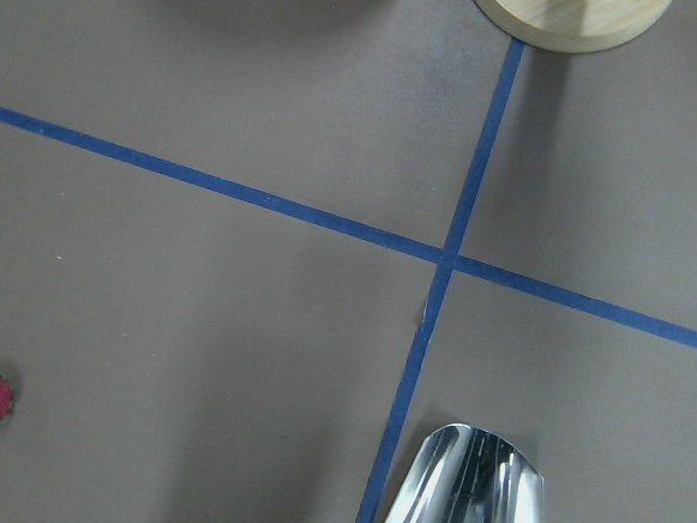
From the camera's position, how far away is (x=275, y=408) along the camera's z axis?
1.127 ft

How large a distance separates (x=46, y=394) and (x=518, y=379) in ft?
0.97

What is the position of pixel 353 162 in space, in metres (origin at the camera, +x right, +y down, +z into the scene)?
(0.003, -0.065, 0.367)

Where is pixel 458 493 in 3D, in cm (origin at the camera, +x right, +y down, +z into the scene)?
(6.3, 13.2, 31.7)

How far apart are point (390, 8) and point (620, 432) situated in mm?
312

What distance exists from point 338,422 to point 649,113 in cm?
28.5

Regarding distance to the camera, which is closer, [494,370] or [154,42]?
[494,370]

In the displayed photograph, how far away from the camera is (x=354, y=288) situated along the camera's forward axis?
35.4 cm

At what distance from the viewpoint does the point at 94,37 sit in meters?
0.38

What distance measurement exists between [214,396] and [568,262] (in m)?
0.24

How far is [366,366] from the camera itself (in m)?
0.35

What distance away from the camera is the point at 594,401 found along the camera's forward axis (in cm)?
34.2

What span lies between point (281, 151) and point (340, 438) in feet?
0.62

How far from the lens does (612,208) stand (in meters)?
0.36

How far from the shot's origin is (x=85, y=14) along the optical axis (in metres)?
0.39

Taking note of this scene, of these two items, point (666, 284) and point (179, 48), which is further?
point (179, 48)

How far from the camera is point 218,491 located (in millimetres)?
337

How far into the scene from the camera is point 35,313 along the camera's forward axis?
0.35 metres

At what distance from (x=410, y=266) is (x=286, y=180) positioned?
0.10 meters

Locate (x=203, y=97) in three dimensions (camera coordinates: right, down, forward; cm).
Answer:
(-9.9, -11.1, 37.5)

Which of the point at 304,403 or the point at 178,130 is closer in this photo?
the point at 304,403
